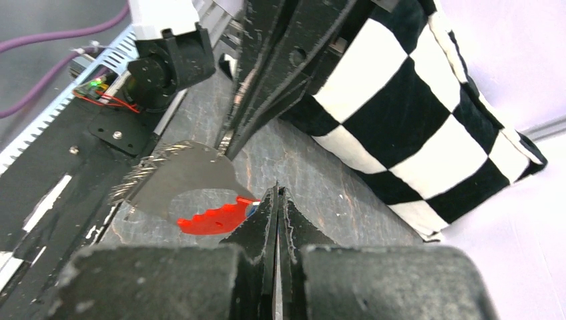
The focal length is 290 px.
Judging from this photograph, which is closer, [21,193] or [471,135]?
[21,193]

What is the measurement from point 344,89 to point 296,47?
0.368 meters

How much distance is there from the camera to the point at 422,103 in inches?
19.74

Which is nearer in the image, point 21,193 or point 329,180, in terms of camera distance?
point 21,193

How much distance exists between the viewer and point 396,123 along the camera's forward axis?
0.515 meters

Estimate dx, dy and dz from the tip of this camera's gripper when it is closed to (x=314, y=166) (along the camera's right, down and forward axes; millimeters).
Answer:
(71, -5, 469)

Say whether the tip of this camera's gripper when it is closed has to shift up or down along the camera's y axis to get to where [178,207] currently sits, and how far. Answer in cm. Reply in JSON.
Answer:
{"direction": "down", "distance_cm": 4.9}

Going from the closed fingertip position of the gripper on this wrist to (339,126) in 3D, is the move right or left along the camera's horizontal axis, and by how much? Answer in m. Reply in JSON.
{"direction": "right", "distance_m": 0.107}

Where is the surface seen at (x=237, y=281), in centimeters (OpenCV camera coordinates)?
(-0.6, 1.5, 3.7)

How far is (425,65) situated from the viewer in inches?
19.07

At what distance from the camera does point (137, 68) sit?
1.138 feet

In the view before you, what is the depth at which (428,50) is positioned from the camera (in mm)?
483

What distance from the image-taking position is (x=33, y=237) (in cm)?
30.2

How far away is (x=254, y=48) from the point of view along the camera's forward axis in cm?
14.9

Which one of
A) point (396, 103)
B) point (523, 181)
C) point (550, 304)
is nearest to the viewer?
point (396, 103)

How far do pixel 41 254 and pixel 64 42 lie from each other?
28.3 centimetres

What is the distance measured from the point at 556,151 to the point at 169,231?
83.1 centimetres

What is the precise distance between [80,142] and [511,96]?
2.743ft

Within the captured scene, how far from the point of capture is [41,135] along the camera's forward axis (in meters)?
0.337

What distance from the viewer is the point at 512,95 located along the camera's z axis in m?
0.645

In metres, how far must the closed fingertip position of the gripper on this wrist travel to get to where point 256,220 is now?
0.052

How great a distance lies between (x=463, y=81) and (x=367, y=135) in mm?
202

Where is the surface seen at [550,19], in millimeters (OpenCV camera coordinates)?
(487, -257, 522)

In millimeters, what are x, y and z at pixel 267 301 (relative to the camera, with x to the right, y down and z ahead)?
(-3, 29, 59)

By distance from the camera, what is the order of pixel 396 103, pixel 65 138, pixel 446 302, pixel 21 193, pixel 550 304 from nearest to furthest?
pixel 446 302
pixel 21 193
pixel 65 138
pixel 396 103
pixel 550 304

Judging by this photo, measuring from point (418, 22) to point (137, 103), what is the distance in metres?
0.455
